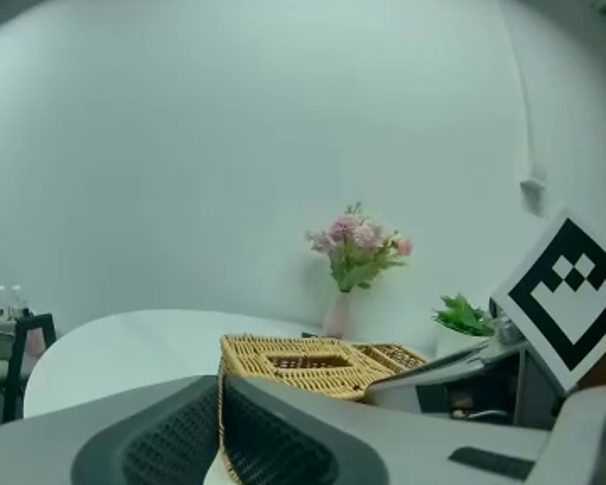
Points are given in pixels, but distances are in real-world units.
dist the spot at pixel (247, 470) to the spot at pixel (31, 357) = 1039 mm.
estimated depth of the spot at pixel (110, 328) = 376 mm.
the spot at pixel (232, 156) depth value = 735 mm.
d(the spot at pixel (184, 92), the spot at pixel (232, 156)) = 302 mm.
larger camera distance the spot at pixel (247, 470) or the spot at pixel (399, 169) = The spot at pixel (399, 169).
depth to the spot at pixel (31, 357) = 506 mm.
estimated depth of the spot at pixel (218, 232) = 732 mm.
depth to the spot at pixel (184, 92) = 731 mm.
